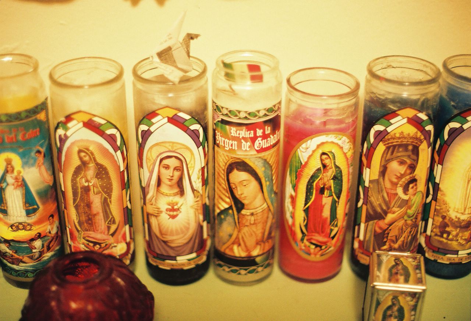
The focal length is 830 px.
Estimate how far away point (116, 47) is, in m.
0.74
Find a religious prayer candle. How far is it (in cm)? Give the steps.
Pixel: (246, 164)
Endpoints: (244, 282), (248, 50)
Span in pixels = sqrt((248 - 244)**2 + (282 - 50)**2) = 232 px
Actual span ~ 20.1 cm
Depth = focal length * actual span / span in pixels = 830 * 20.1 / 232 = 71.9 cm
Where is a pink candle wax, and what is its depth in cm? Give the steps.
Pixel: (293, 140)
Endpoints: (308, 278), (315, 109)
Span in pixels = sqrt((315 - 308)**2 + (278 - 109)**2) = 169 px
Actual span ~ 14.9 cm
Depth = focal length * actual span / span in pixels = 830 * 14.9 / 169 = 73.2 cm
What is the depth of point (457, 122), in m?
0.71
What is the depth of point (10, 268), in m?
0.74
